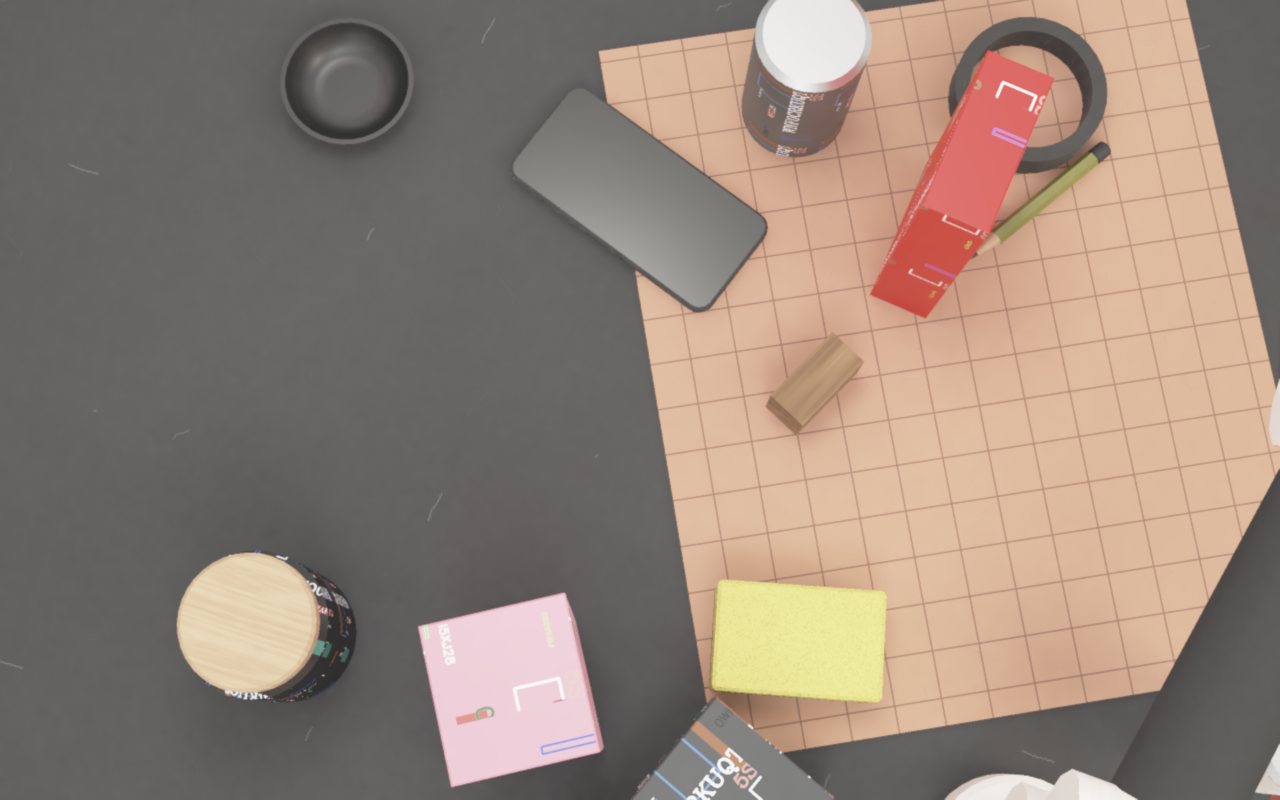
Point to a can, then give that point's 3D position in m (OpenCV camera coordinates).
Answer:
(804, 73), at (0.092, -0.183, 0.979)

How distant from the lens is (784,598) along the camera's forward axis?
1.007 metres

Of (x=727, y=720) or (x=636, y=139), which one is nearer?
(x=727, y=720)

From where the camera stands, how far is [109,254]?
108.2 cm

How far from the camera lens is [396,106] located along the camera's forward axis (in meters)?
1.090

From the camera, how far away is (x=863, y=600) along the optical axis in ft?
3.303

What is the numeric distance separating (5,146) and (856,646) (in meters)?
0.609

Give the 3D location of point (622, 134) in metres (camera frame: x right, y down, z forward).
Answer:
(-0.011, -0.166, 1.090)

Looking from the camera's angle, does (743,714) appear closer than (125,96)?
Yes

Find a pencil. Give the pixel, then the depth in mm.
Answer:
[1045, 197], 1084 mm

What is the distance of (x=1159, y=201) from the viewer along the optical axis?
109.5 cm

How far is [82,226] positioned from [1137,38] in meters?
0.676

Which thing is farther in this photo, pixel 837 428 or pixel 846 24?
pixel 837 428

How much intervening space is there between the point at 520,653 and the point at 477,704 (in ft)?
0.101

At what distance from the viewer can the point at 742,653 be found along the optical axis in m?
1.000

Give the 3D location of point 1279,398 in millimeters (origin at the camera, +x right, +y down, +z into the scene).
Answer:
(321, -1, 877)

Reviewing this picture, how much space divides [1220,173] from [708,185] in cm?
32.3

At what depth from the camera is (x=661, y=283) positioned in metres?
1.073

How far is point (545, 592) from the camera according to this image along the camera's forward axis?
1047 millimetres
